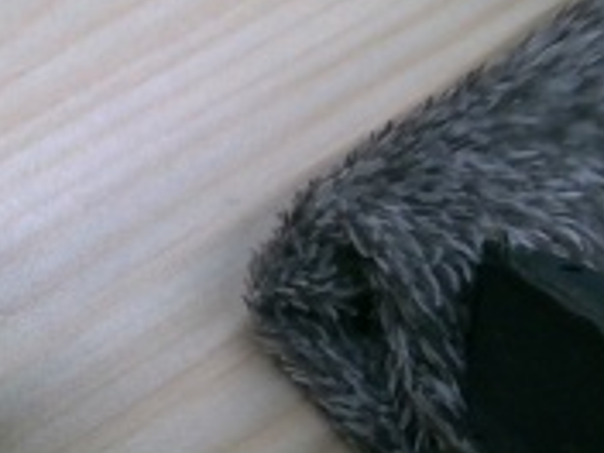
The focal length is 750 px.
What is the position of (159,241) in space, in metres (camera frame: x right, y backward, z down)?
(-0.025, -0.129, 0.003)

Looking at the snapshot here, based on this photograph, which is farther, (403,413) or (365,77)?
(365,77)

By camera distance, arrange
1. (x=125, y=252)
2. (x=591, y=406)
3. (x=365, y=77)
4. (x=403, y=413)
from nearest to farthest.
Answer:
(x=591, y=406) < (x=403, y=413) < (x=125, y=252) < (x=365, y=77)

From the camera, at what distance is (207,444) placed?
0.115 meters

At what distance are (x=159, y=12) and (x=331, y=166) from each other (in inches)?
1.90

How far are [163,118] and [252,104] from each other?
0.060 ft

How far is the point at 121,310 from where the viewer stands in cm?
12.1

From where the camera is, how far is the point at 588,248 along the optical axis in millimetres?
118

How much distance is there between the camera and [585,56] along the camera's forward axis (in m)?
0.136

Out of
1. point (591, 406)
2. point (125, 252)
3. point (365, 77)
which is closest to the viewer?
point (591, 406)

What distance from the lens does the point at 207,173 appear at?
5.44 inches

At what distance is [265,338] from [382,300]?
0.091 ft

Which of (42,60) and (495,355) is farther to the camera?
(42,60)

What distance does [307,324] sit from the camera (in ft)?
0.338

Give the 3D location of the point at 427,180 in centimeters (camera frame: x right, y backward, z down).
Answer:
(1.7, -11.2, -0.6)

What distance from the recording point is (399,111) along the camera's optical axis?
0.157 m

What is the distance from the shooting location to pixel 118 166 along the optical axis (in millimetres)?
134

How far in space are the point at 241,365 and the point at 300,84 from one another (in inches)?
2.39

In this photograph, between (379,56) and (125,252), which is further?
(379,56)

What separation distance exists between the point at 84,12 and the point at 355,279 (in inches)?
3.36

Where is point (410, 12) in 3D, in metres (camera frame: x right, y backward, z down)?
(0.022, -0.171, -0.046)

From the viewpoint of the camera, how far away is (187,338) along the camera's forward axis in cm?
12.2
